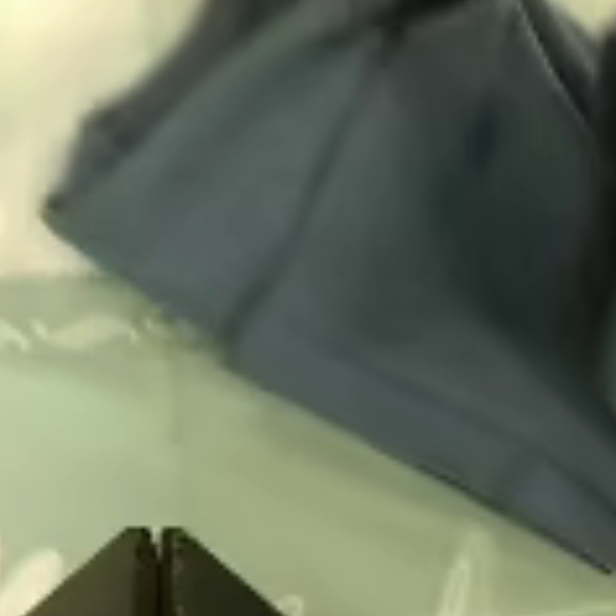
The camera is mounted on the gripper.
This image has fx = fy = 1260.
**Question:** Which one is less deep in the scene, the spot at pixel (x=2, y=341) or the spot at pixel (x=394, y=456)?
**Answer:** spot at pixel (x=2, y=341)

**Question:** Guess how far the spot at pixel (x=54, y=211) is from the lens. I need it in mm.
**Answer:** 374

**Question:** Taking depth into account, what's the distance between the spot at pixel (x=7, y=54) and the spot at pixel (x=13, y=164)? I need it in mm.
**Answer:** 33

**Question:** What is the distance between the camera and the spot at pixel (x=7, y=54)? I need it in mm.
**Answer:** 374

